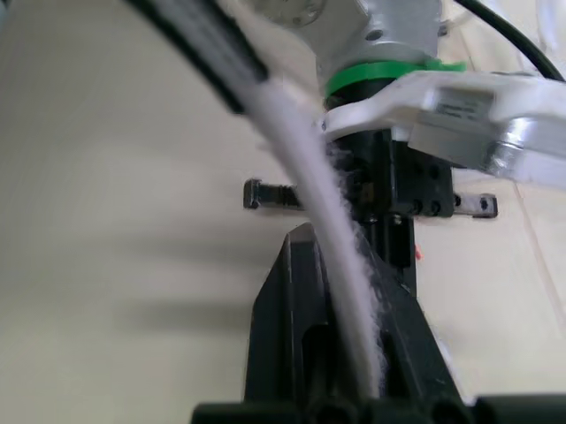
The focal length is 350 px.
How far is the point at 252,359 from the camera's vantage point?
60 mm

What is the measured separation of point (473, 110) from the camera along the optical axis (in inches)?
3.38

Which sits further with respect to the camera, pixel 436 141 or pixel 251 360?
pixel 436 141

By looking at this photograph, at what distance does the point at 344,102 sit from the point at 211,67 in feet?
0.291

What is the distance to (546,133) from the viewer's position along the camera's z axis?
78 mm

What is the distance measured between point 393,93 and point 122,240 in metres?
0.121

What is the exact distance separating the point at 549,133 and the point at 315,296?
0.065m

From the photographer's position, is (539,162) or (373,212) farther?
(373,212)

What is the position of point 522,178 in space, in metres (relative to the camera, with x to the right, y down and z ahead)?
(0.057, -0.009, 0.083)

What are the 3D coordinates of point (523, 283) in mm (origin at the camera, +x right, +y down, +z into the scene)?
(171, 50, 250)

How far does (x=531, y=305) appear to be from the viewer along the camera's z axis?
0.801 feet

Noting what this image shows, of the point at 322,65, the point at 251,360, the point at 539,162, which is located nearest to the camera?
the point at 251,360

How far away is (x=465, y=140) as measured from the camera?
89mm

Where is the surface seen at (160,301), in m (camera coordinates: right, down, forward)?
(-0.053, 0.036, 0.143)

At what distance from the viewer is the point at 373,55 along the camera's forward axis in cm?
13.6

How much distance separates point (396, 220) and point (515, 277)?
18.2 centimetres

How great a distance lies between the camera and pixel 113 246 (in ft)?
0.473

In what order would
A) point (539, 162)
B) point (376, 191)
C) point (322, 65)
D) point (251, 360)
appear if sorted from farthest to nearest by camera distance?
1. point (322, 65)
2. point (376, 191)
3. point (539, 162)
4. point (251, 360)

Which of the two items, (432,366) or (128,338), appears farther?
(128,338)

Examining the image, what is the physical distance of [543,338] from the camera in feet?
0.770

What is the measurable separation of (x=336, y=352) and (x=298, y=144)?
4.4 cm

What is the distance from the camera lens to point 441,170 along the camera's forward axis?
0.401 feet
